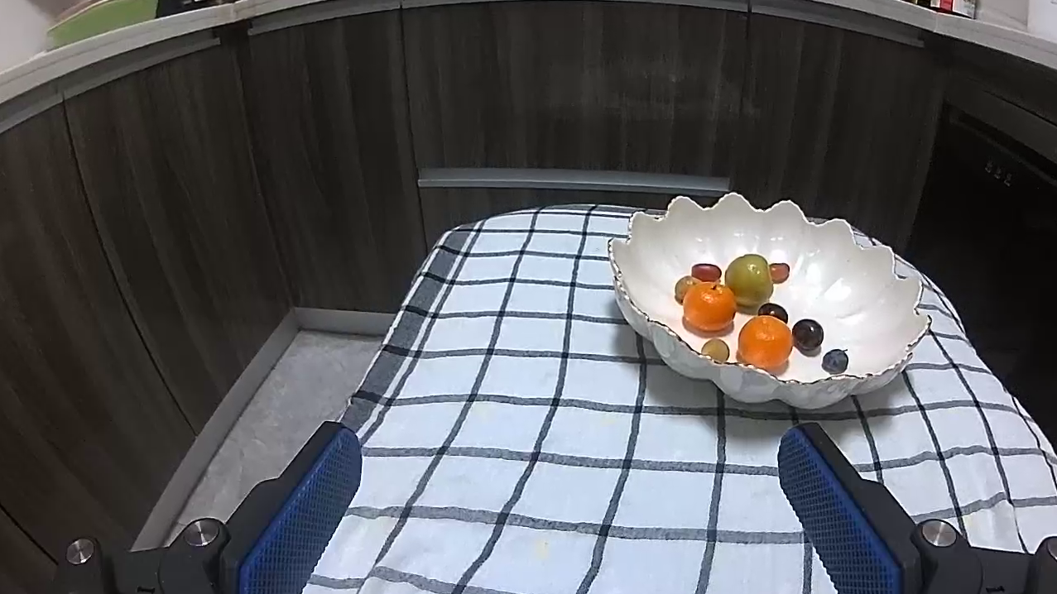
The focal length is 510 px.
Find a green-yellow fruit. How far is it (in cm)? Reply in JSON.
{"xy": [747, 276], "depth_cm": 43.3}
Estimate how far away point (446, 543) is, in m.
0.259
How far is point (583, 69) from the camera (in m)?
0.801
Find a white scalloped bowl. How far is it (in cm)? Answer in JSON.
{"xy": [844, 284], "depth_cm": 45.4}
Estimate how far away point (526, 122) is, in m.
0.859
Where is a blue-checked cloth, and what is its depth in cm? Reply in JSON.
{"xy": [568, 582], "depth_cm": 24.1}
